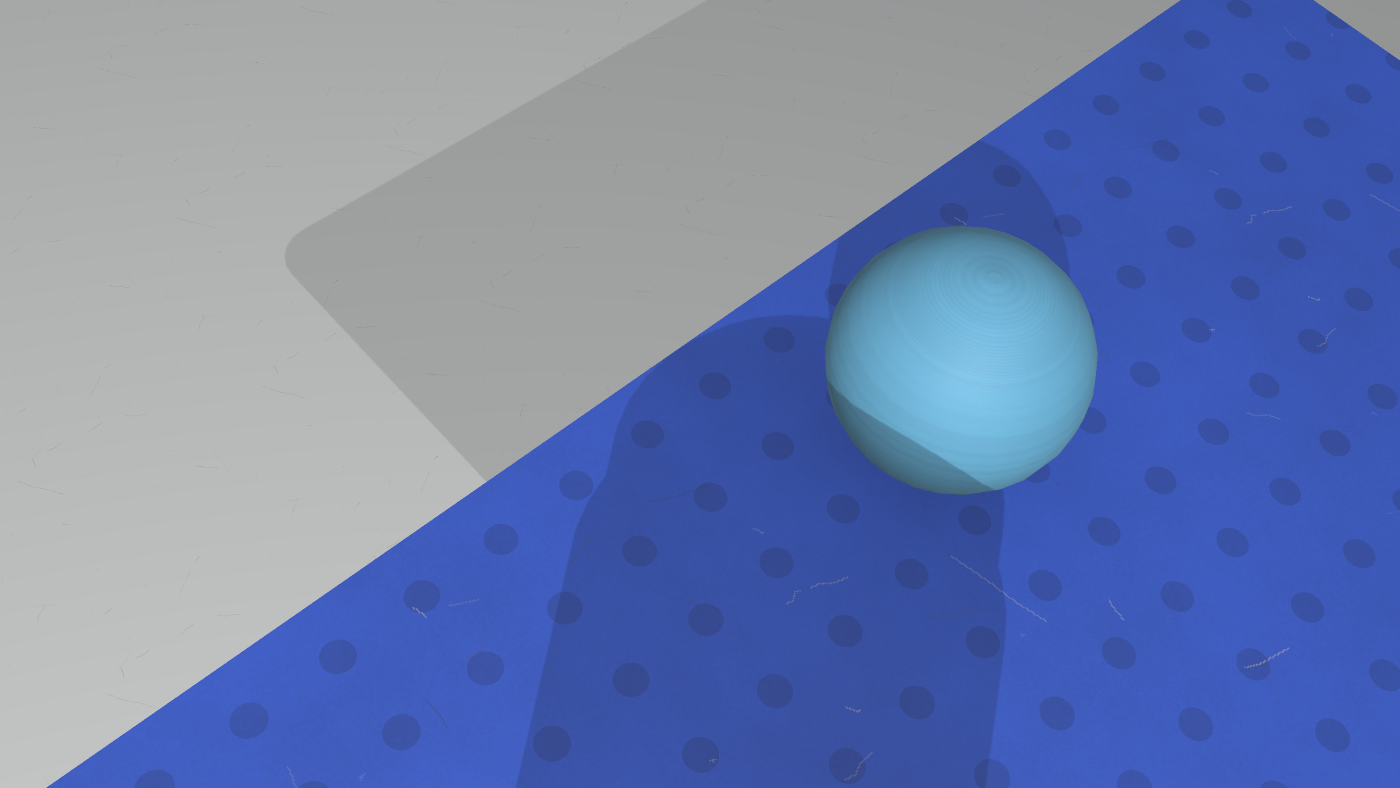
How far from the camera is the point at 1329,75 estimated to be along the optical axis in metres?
0.44

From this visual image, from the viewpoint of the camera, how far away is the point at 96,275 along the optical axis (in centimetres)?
118.1

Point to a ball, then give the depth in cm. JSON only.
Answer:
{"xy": [961, 360], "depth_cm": 30.5}

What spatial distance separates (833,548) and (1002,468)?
4.2 centimetres

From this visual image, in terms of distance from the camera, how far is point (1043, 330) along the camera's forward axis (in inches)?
12.13

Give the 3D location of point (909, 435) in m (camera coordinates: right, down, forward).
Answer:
(0.042, 0.008, 0.313)

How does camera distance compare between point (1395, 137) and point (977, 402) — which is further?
point (1395, 137)

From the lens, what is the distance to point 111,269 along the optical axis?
3.891ft

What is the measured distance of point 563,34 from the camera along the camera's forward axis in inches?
54.09

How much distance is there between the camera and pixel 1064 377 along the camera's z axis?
1.020 feet

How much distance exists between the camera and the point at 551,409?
1160mm

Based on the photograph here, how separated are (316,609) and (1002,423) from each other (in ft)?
0.47

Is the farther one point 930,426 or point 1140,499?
point 1140,499

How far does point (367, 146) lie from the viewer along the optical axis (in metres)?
1.28

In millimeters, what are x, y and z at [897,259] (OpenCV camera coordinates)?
(40, -27, 320)

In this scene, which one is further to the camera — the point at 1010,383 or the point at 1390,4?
the point at 1390,4
